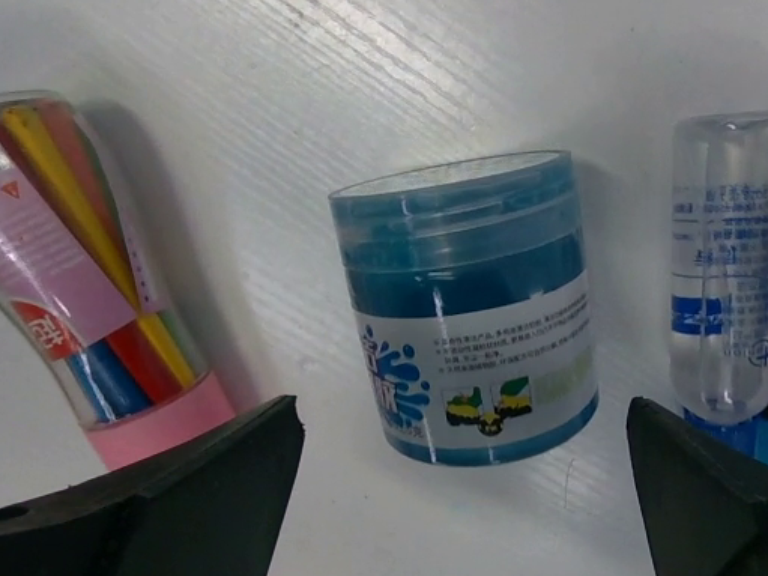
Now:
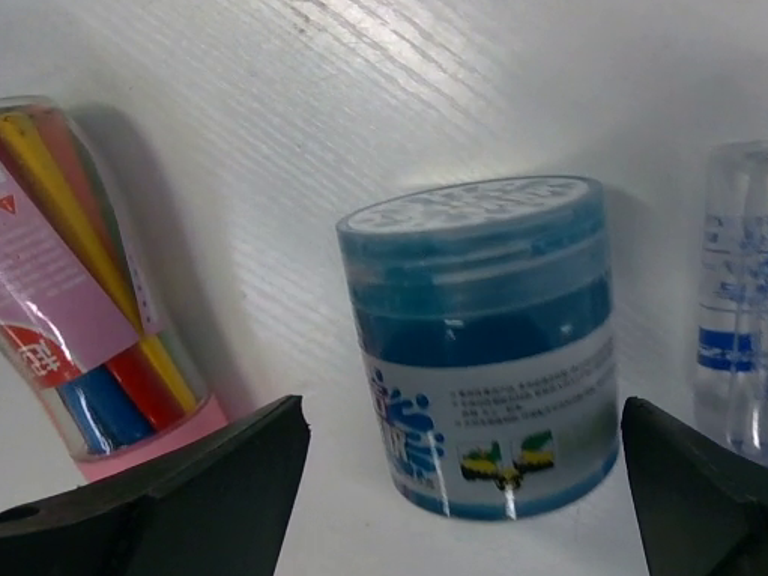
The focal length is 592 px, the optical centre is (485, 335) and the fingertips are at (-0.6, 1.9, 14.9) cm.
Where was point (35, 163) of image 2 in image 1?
[37, 151]
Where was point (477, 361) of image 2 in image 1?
[457, 310]
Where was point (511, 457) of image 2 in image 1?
[491, 402]
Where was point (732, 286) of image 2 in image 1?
[699, 252]
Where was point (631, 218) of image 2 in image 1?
[603, 191]
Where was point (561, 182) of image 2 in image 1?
[535, 155]
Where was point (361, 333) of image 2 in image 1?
[353, 294]
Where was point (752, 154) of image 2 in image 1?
[710, 122]
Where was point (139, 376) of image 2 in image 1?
[137, 352]
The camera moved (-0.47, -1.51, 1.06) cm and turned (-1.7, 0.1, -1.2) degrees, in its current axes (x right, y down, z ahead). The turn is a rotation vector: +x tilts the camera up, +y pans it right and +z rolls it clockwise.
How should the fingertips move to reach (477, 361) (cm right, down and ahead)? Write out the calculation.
Match in image 1: (457, 310)
Lens distortion: small
Without the rotation = (457, 310) rotated by (1.7, -0.1, 1.2) degrees = (457, 292)
Disparity in y = 292 - 361 = -69 px
Pixels from centre = 292 - 335 = -43 px
Depth = (focal length * move down - pixels from centre * move ahead) / disparity = (592 * (-1.51) - (-43) * 1.06) / (-69) = (-893.92 - (-45.58)) / (-69) = -848.34 / (-69) = 12.3 cm
Right of the camera = (x - centre x) * depth / focal length = (477 - 485) * 12.3 / 592 = -0.2 cm
Down from the camera = (y - centre y) * depth / focal length = (361 - 335) * 12.3 / 592 = 0.5 cm
Offset = (right, down, depth) - fingertips = (-0.2, 0.5, 12.3) - (-0.6, 1.9, 14.9) = (0.4, -1.4, -2.6) cm
Is that point where the fingertips would close? no
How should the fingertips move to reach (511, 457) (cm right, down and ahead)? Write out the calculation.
Match in image 1: (491, 402)
Lens distortion: small
Without the rotation = (491, 402) rotated by (1.7, -0.1, 1.2) degrees = (489, 384)
Disparity in y = 384 - 457 = -73 px
Pixels from centre = 384 - 335 = 49 px
Depth = (focal length * move down - pixels from centre * move ahead) / disparity = (592 * (-1.51) - 49 * 1.06) / (-73) = (-893.92 - 51.94) / (-73) = -945.86 / (-73) = 13.0 cm
Right of the camera = (x - centre x) * depth / focal length = (511 - 485) * 13.0 / 592 = 0.6 cm
Down from the camera = (y - centre y) * depth / focal length = (457 - 335) * 13.0 / 592 = 2.7 cm
Offset = (right, down, depth) - fingertips = (0.6, 2.7, 13.0) - (-0.6, 1.9, 14.9) = (1.2, 0.8, -1.9) cm
Is that point where the fingertips would close? yes
